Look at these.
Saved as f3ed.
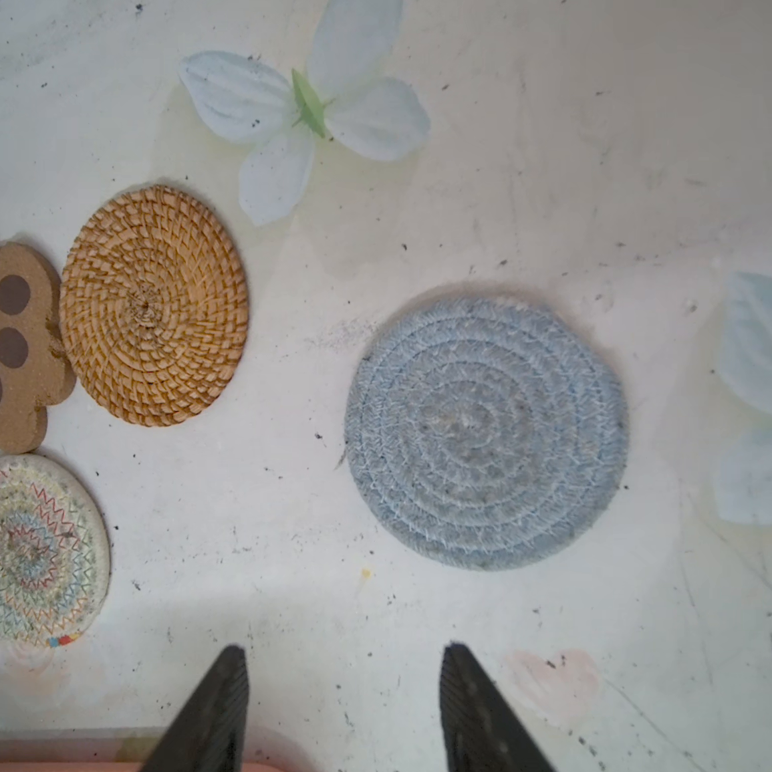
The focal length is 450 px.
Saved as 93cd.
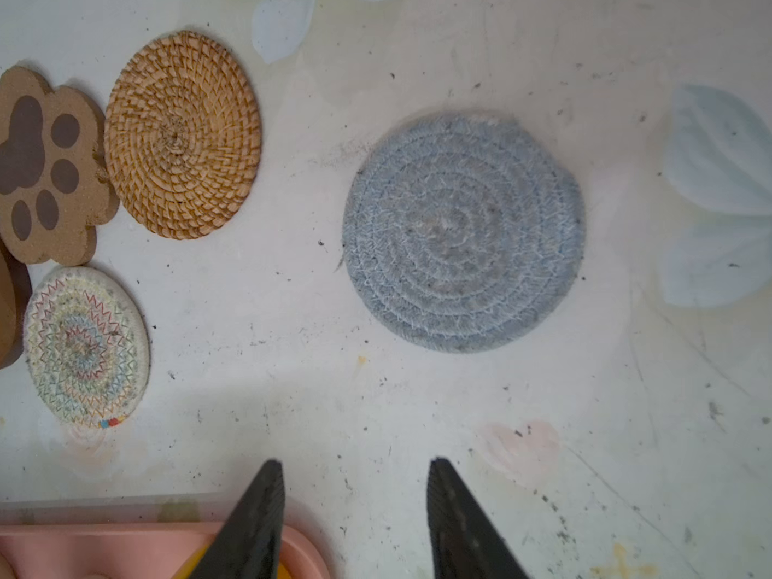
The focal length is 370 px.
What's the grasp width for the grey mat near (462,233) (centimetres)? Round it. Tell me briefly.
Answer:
The physical width of the grey mat near (462,233) comes out to 11 centimetres.
